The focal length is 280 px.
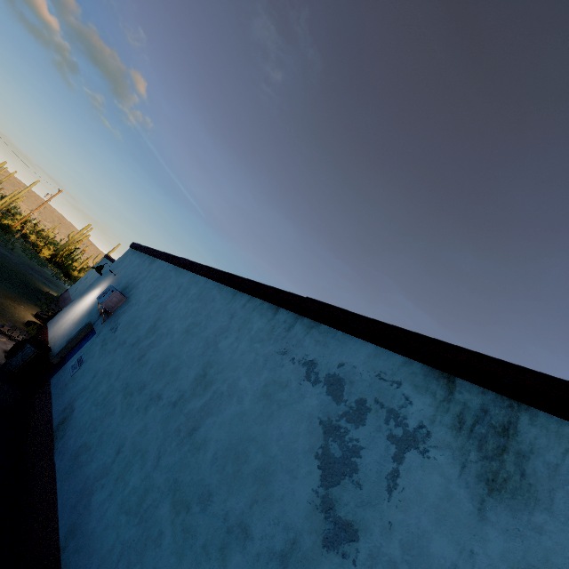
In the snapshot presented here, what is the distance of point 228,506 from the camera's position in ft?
9.18

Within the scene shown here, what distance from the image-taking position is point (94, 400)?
5.34 metres

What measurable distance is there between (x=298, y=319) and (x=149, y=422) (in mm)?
2656

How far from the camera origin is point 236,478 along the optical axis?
294 cm

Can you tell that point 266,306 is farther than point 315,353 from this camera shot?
Yes

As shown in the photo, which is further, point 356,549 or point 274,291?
point 274,291

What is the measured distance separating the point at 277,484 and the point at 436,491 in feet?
4.52

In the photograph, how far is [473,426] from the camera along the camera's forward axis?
225cm

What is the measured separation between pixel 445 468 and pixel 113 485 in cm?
399

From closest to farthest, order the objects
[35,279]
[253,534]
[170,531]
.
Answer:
[253,534] < [170,531] < [35,279]

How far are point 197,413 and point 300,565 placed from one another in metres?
2.09

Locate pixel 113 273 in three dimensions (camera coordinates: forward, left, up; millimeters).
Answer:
(10234, 6157, 400)

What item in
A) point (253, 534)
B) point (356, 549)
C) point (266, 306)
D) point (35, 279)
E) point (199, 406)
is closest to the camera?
point (356, 549)

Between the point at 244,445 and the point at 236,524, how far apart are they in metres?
0.67

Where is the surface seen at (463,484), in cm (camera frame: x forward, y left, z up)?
(205, -129, -145)

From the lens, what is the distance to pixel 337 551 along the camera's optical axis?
7.09ft

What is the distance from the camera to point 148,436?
400cm

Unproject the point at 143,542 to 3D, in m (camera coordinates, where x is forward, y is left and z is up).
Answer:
(2.99, 1.48, -2.71)

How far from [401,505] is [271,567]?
118cm

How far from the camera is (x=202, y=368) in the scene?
14.4 ft

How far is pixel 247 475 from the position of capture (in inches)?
114

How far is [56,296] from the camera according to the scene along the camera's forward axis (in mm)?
19625

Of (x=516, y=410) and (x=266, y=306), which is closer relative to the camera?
(x=516, y=410)
